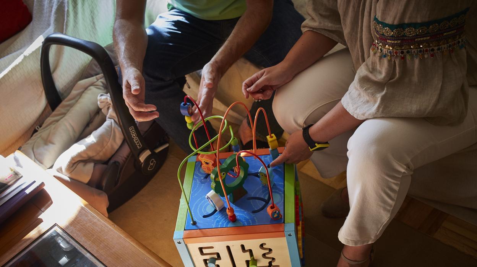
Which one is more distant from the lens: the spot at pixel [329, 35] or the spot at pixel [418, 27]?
the spot at pixel [329, 35]
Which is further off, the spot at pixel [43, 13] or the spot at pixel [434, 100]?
the spot at pixel [43, 13]
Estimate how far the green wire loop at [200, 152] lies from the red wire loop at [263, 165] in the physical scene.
0.19 m
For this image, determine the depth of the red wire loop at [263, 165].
1.91 m
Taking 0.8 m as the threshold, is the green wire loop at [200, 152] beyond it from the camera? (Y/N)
Y
